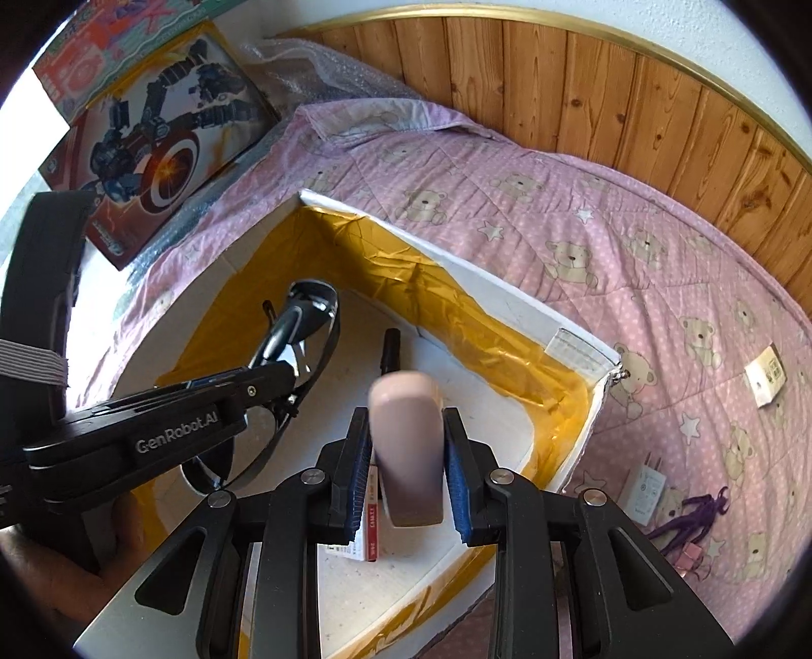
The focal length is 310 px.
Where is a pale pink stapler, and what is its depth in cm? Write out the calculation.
Pixel: (406, 446)
Edge pixels: (373, 451), (444, 445)
Size in the image = √((444 - 373)² + (451 - 445)²) = 71 px
Real size ≈ 2.2 cm
Depth = focal length × real size / size in the image = 310 × 2.2 / 71 = 9.6 cm
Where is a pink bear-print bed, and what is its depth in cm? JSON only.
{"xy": [609, 243], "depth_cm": 28.2}
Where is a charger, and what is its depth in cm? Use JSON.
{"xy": [645, 491], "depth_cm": 15.6}
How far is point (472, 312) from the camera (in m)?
0.172
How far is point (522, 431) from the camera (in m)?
0.212
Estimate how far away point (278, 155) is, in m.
0.444
